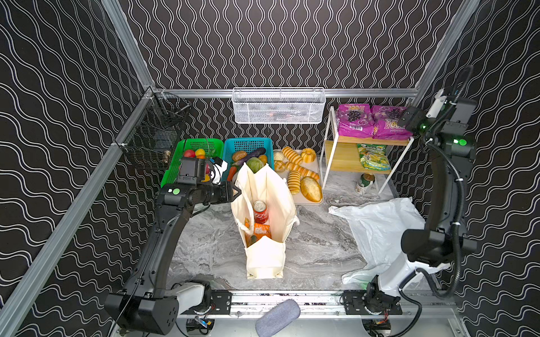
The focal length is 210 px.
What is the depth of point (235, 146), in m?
1.193
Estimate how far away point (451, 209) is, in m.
0.454
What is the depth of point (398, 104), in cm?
101.1
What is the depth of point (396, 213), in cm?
95.9
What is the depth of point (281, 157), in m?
1.180
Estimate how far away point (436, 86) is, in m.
0.875
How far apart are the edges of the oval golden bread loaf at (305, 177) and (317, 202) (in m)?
0.141
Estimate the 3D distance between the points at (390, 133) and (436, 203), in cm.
38.3
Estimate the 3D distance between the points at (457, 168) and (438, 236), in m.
0.155
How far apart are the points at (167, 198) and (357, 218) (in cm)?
78.5
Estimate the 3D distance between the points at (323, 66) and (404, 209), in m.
0.702
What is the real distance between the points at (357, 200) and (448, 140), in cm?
59.5
